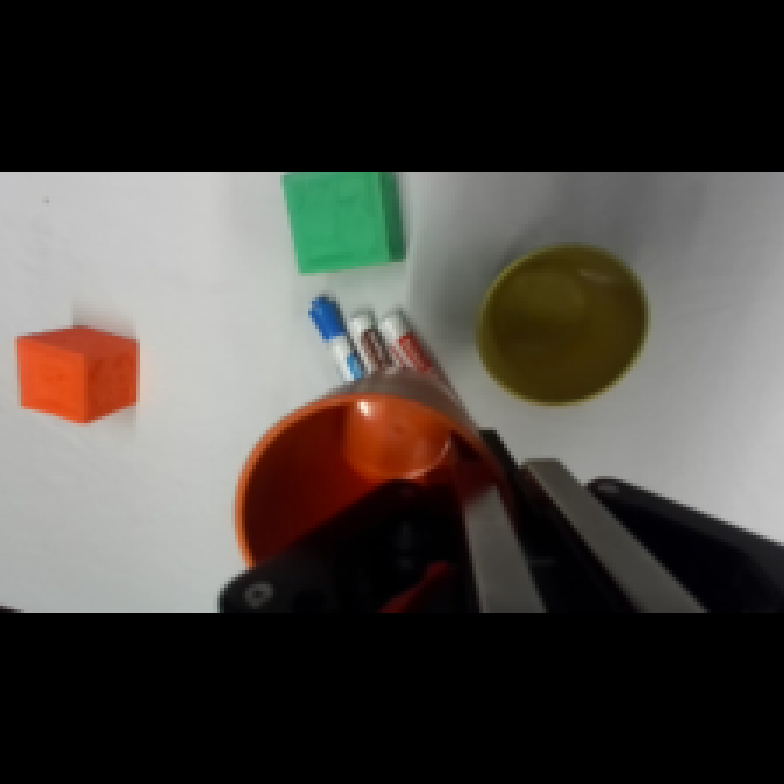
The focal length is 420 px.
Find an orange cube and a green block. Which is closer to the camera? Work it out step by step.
Orange cube: pixel (78, 372), depth ≈ 30.3 cm
Green block: pixel (337, 218), depth ≈ 23.7 cm
Depths: 23.7 < 30.3
Closer to the camera: green block
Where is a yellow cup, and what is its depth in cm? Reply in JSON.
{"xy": [561, 323], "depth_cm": 27.6}
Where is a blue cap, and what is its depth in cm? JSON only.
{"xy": [323, 313], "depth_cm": 29.2}
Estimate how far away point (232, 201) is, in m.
0.30
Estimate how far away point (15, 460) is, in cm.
40.6
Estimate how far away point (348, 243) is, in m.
0.24
